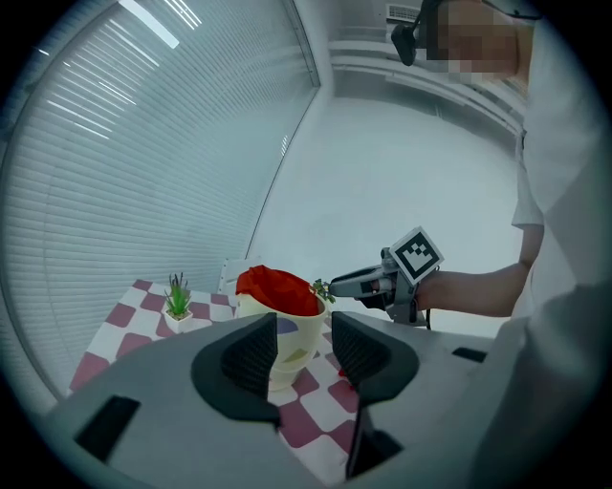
A string stretched from pixel (426, 141) to the container located at (295, 337) would measure one hundred fifty-nine centimetres.
In this image, the depth of pixel (323, 118) is roughly one hundred nine centimetres.
The distance separating pixel (323, 118) and pixel (413, 300) is roughly one hundred fifty-five centimetres.
Measured in 3D, the distance from pixel (263, 321) to pixel (326, 239) is ninety-three centimetres.
When the container located at (295, 337) and pixel (270, 255) are compared by distance to the camera, the closer is the container located at (295, 337).
The straight-line distance between pixel (310, 297) and pixel (270, 255) is eighty-one centimetres.
As far as I can tell, pixel (413, 300) is twenty centimetres from the camera.
From where the picture was taken, pixel (326, 239) is about one hundred centimetres away.
